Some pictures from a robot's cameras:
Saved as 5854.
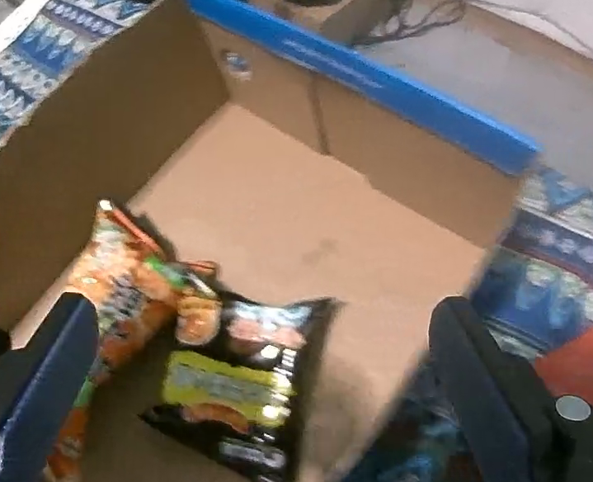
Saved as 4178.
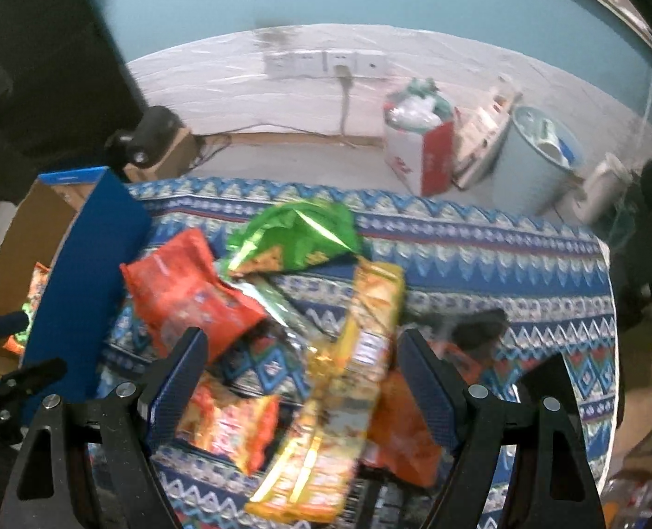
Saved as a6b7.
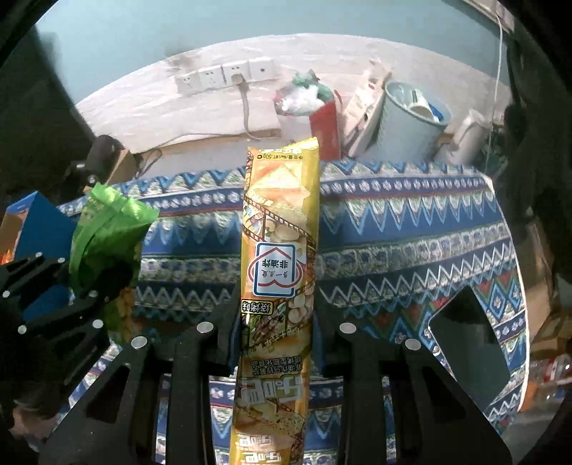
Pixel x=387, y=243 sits 214 mm from the camera.
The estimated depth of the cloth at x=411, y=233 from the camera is 215 mm.
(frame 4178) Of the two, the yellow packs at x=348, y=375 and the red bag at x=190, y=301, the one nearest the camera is the yellow packs.
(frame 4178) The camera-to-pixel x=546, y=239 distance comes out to 274 mm.
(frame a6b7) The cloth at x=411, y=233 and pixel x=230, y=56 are 698 mm apart.
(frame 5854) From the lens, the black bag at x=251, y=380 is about 258 mm away.
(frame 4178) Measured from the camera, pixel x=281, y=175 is 851 mm away.
